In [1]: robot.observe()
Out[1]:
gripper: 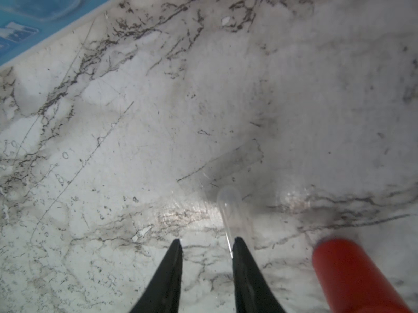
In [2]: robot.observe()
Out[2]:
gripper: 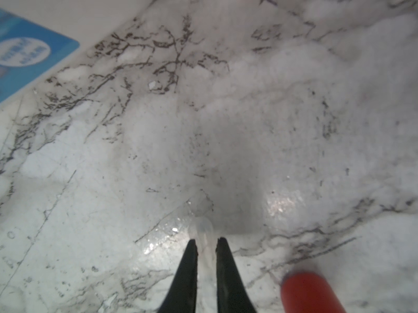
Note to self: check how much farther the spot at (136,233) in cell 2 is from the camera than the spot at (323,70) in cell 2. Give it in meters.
0.028

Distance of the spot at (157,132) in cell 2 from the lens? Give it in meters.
0.098

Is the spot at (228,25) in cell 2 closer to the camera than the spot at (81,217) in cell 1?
Yes.

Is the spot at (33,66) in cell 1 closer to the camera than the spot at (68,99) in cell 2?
No.

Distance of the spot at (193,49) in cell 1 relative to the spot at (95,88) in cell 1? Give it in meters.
0.072

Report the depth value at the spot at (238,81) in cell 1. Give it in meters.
0.096

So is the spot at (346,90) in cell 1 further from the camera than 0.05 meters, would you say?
Yes.

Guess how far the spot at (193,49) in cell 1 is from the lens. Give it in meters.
0.096

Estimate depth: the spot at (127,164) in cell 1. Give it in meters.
0.124

